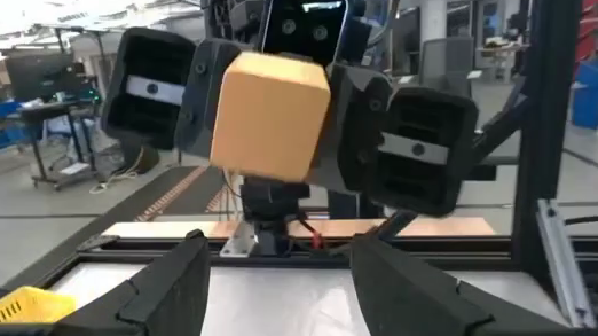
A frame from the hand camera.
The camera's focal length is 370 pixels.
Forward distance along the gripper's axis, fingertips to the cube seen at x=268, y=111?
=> 9 mm
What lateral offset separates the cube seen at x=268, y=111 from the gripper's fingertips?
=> 4 mm left
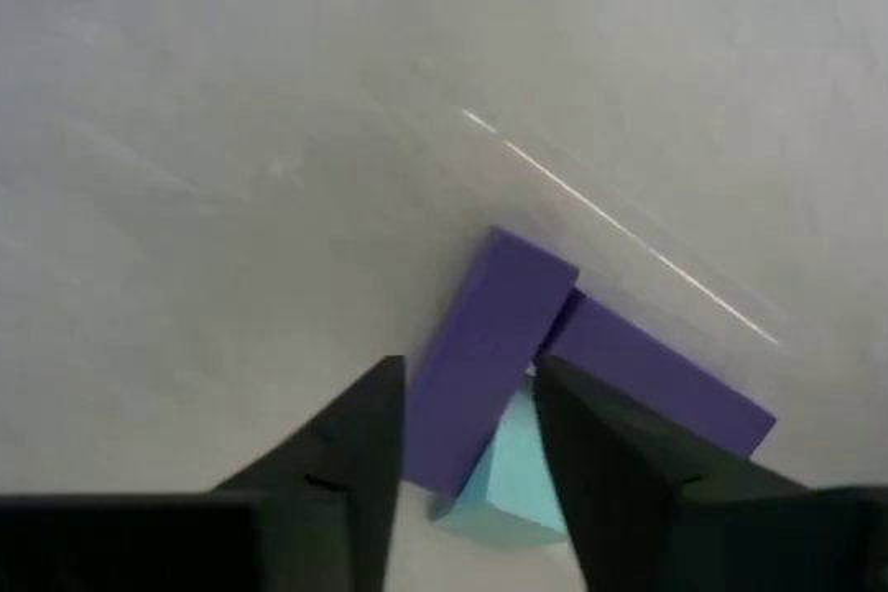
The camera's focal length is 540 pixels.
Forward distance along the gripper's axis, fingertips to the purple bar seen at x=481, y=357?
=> 35 mm
